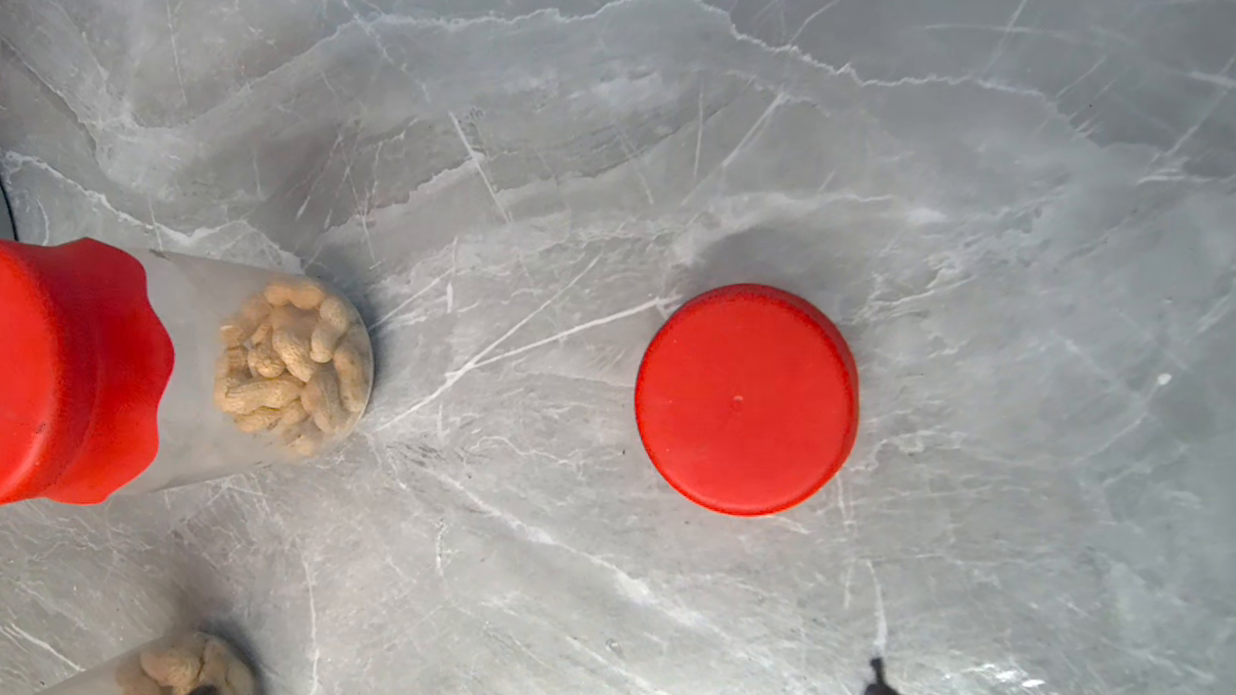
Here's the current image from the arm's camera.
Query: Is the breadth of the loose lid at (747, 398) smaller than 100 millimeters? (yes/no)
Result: Yes.
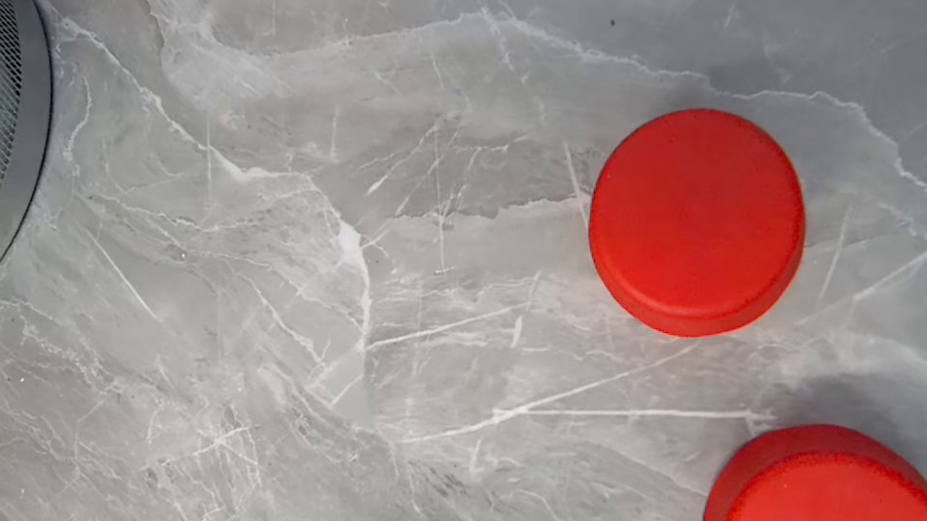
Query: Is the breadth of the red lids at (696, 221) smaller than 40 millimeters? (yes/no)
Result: No.
